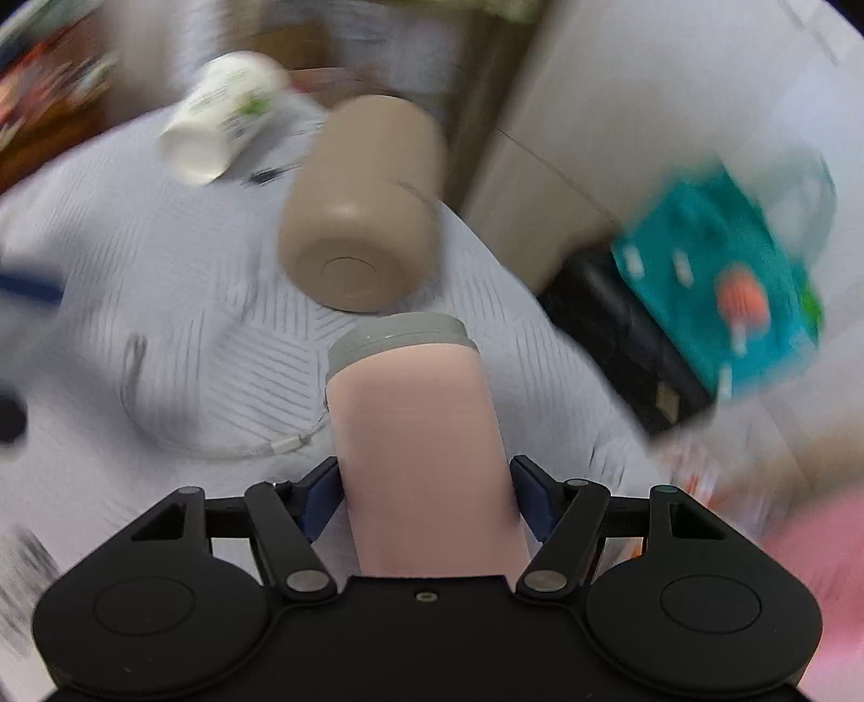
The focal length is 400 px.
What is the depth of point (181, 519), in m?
0.075
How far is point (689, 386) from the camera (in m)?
0.497
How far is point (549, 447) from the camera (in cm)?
20.2
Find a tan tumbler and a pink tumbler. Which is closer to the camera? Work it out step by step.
Tan tumbler: at (358, 237), depth ≈ 15.2 cm
Pink tumbler: at (430, 498), depth ≈ 10.9 cm
Comparison: 10.9 < 15.2
Answer: pink tumbler
